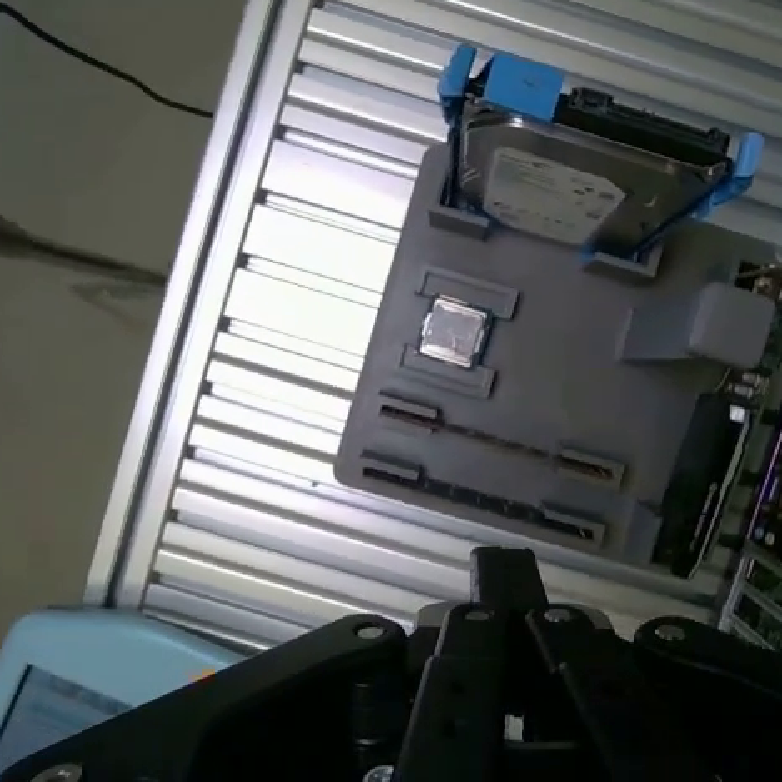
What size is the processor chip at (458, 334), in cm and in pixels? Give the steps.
True span ≈ 3.7 cm
Endpoints: (422, 322), (484, 343)
Span in the image = √((484 − 422)² + (343 − 322)²) = 65 px
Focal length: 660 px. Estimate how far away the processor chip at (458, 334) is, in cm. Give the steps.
Depth = focal length × true span / span in the image = 660 × 3.7 / 65 = 37.6 cm
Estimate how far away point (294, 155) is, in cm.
38.8
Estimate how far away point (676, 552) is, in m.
0.332
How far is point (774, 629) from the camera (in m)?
0.337
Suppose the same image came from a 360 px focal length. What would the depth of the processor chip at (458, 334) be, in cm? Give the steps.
Depth = focal length × true span / span in the image = 360 × 3.7 / 65 = 20.5 cm
